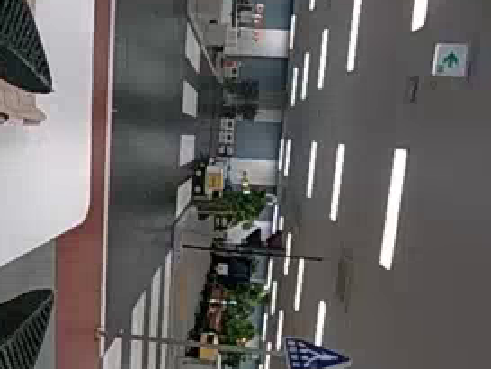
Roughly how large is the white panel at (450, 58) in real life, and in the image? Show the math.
Actual span ≈ 23.3 cm
Edges: (450, 44), (450, 76)
Span in pixels = 76 - 44 = 32 px
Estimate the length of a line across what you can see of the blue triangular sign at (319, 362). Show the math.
Actual span ≈ 42.9 cm
Edges: (285, 355), (344, 367)
Span in pixels = sqrt((344 - 285)^2 + (367 - 355)^2) = 60 px
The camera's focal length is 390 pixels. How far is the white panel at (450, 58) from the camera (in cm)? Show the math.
Distance from the camera = focal length * actual span / span in pixels = 390 * 23.3 / 32 = 284.0 cm
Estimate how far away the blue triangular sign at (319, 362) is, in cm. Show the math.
Distance from the camera = focal length * actual span / span in pixels = 390 * 42.9 / 60 = 278.9 cm
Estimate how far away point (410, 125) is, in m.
3.86
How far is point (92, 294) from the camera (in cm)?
312.4
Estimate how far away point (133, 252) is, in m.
4.24
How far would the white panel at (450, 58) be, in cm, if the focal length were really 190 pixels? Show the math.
Distance from the camera = focal length * actual span / span in pixels = 190 * 23.3 / 32 = 138.3 cm
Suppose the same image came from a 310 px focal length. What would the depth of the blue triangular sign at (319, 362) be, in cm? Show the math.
Distance from the camera = focal length * actual span / span in pixels = 310 * 42.9 / 60 = 221.7 cm
